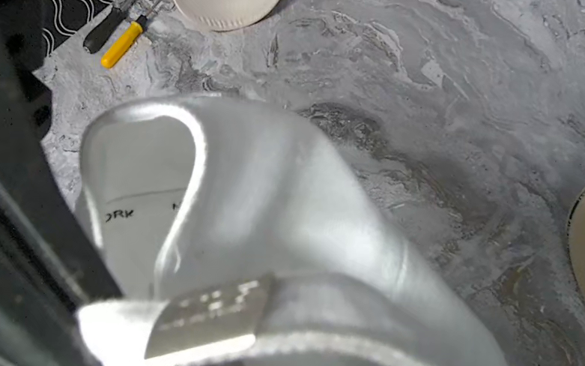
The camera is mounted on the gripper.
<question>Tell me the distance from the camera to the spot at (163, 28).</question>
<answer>0.680 meters</answer>
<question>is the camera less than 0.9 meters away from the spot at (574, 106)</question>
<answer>yes</answer>
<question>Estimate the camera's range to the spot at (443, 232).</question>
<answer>0.461 meters</answer>
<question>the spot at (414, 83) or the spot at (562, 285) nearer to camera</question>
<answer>the spot at (562, 285)</answer>
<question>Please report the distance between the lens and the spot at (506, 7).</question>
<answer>0.578 meters</answer>
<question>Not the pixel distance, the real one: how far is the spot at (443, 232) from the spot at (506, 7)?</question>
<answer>0.279 meters</answer>
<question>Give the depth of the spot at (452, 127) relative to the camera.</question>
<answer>0.512 meters</answer>
